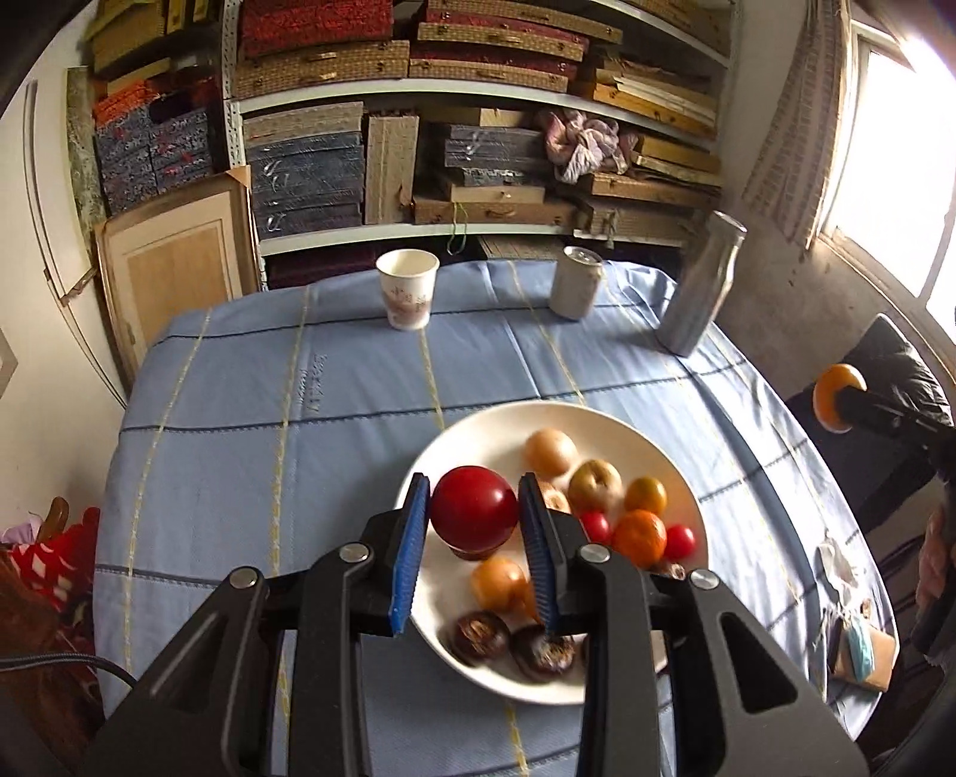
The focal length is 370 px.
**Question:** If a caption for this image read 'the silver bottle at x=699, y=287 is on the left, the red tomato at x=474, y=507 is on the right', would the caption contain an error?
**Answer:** yes

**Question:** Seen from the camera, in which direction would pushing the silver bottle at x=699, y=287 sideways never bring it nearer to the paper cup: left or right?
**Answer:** right

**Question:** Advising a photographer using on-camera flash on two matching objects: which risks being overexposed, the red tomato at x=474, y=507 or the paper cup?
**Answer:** the red tomato

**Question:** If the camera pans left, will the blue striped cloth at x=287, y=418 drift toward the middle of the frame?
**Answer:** yes

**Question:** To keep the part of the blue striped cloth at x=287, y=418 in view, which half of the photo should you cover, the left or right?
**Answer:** right

